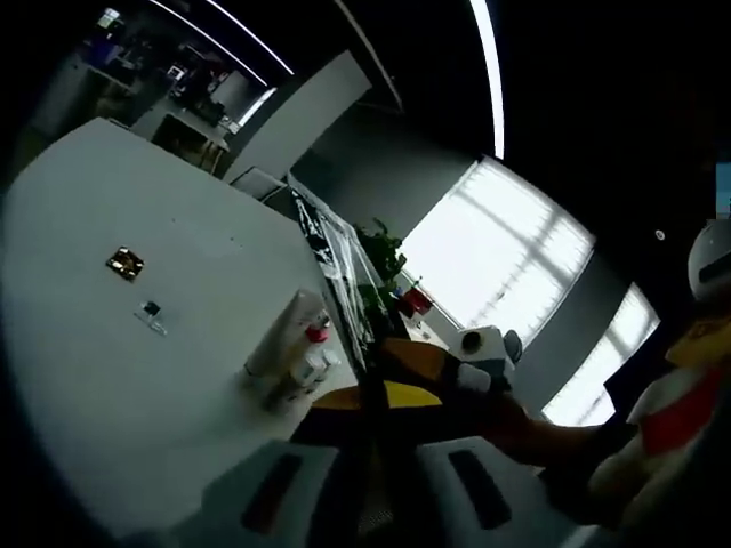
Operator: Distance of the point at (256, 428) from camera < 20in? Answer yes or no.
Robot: yes
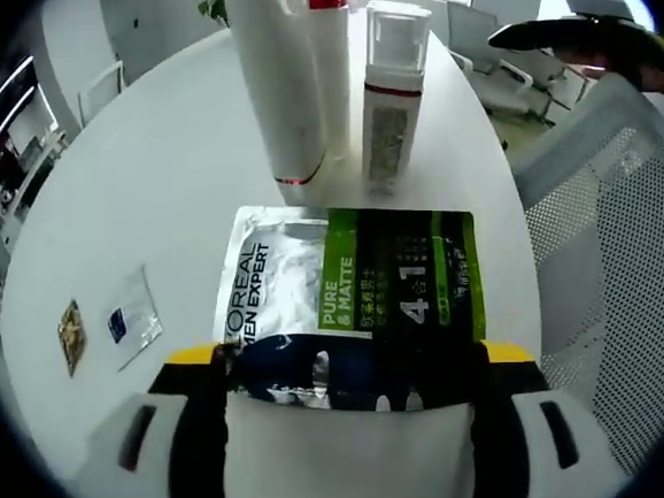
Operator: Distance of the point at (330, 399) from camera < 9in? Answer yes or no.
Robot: yes
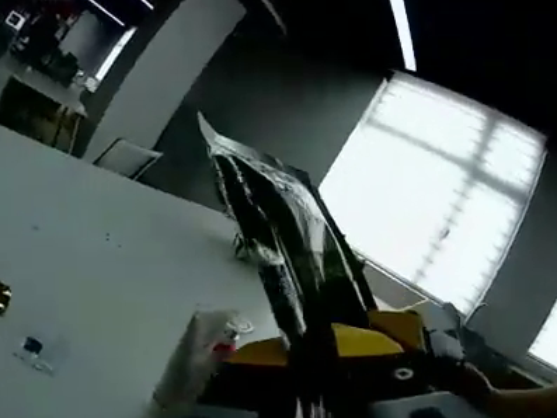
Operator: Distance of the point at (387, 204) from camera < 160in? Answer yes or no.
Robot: yes
